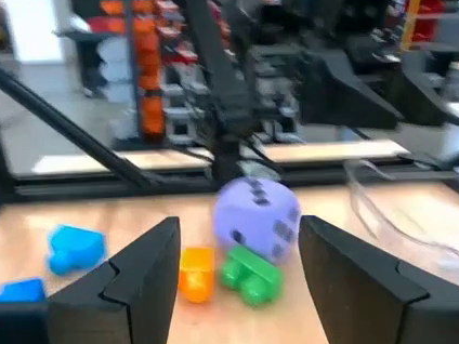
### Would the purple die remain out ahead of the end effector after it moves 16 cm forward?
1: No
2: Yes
2

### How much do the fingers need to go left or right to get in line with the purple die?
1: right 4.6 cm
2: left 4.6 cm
1

